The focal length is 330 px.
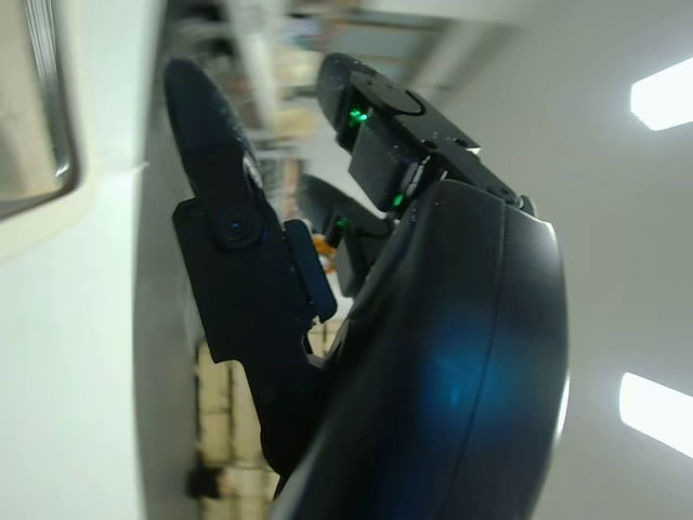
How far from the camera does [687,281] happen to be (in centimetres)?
148.6

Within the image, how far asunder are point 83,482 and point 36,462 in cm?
10.1

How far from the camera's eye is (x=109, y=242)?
0.494m

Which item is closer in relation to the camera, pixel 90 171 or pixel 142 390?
pixel 90 171

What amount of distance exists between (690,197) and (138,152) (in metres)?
2.206

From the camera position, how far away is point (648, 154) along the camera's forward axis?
1631 millimetres

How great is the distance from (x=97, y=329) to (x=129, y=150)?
29.7cm

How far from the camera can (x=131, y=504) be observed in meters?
0.512

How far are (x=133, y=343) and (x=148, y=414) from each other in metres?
0.147

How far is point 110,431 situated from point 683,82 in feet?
8.134

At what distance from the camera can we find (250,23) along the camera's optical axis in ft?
4.093

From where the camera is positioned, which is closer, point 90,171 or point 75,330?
point 90,171

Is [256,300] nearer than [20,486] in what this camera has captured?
Yes

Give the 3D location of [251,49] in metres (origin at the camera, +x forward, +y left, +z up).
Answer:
(1.325, 0.341, 0.838)

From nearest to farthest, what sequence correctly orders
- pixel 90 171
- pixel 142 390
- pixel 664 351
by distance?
pixel 90 171 → pixel 142 390 → pixel 664 351

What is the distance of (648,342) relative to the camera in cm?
163.7

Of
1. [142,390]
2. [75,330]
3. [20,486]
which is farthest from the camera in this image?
[142,390]

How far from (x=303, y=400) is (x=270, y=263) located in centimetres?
3.1

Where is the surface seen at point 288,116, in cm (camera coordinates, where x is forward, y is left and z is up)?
(195.2, 28.0, 82.9)

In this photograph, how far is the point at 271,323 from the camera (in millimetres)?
74

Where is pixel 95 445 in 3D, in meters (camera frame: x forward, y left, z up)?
(0.437, 0.327, -0.261)

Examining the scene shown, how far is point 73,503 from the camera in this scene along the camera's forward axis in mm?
382

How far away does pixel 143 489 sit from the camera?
21.86 inches
